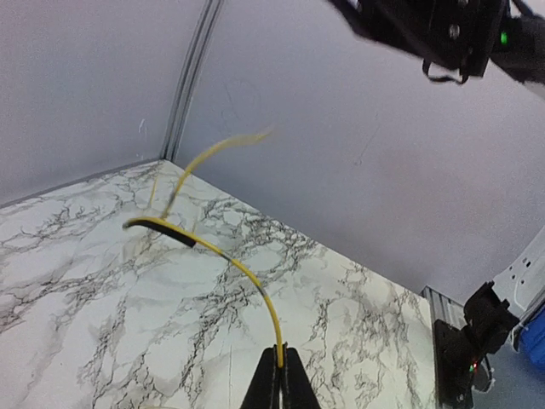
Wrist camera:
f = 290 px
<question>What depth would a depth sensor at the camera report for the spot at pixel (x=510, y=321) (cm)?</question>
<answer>Roughly 29.3 centimeters.</answer>
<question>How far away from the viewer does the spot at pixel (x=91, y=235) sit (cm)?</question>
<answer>Roughly 36.4 centimeters.</answer>
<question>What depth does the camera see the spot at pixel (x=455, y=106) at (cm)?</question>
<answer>Roughly 46.0 centimeters.</answer>
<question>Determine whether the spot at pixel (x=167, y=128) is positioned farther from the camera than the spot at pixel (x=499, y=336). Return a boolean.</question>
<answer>True</answer>
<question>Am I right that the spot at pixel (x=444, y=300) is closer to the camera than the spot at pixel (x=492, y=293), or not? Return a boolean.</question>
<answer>False</answer>
